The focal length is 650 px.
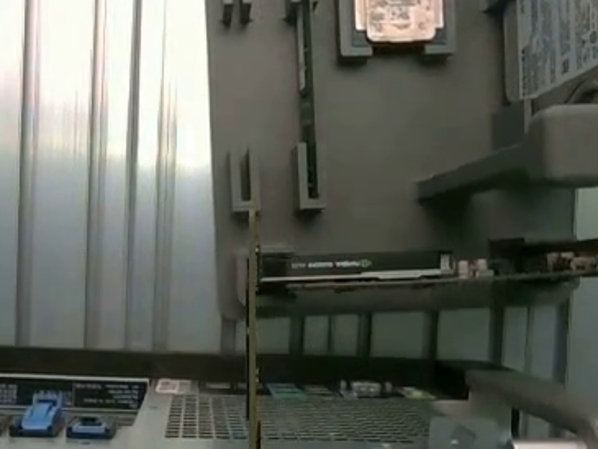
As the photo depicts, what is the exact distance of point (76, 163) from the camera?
1.192 feet

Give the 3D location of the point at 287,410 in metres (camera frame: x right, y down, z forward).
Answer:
(-0.005, 0.084, 0.287)

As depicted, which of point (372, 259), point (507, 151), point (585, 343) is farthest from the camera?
point (585, 343)

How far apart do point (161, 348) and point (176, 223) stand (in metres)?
0.072

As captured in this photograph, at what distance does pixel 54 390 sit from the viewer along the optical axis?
33.5 centimetres

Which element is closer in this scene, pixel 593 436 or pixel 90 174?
pixel 593 436

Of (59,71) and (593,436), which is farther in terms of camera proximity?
(59,71)

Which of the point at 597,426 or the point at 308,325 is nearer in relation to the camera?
the point at 597,426

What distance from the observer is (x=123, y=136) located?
0.368 m

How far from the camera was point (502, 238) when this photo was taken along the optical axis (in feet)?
1.273

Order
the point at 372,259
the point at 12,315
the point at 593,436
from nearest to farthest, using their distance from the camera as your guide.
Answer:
the point at 593,436
the point at 372,259
the point at 12,315

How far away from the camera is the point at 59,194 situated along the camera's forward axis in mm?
360

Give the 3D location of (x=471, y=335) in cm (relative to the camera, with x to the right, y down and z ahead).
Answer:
(10.2, 6.6, 39.4)

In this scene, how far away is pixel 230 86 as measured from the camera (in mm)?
370

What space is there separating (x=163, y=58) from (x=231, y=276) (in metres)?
0.132

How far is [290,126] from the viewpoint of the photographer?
373 mm

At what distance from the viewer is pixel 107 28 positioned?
14.68 inches

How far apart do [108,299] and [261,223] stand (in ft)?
0.319

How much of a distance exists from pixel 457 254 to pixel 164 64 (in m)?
0.201

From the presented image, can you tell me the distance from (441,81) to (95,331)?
0.244 meters

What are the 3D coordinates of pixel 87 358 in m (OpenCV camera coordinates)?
(-0.116, 0.073, 0.341)

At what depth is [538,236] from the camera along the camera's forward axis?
39.3 centimetres

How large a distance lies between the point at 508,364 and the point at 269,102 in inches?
8.28
